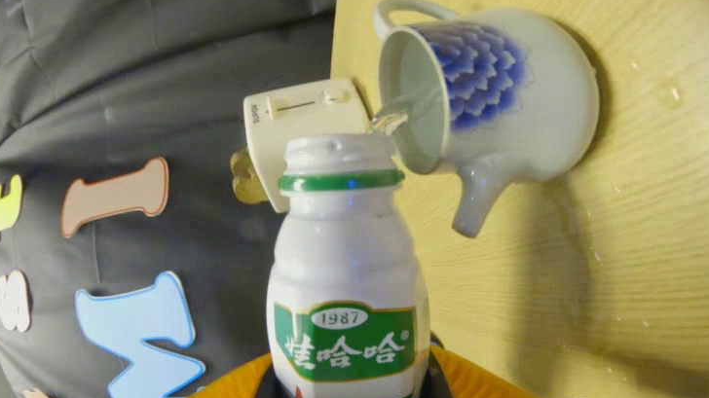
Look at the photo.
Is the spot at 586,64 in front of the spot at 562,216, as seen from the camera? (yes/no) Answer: Yes.
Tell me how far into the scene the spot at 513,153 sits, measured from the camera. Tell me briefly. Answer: Depth: 9.7 cm.
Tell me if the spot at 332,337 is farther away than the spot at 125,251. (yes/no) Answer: No.
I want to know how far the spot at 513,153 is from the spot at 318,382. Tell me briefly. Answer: 10.8 cm or so.
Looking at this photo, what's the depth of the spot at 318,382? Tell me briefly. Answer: That's 8.3 cm.
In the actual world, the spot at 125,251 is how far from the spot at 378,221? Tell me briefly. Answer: Estimated: 61.0 cm.
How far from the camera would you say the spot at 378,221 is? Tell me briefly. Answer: It's roughly 9.2 cm from the lens.
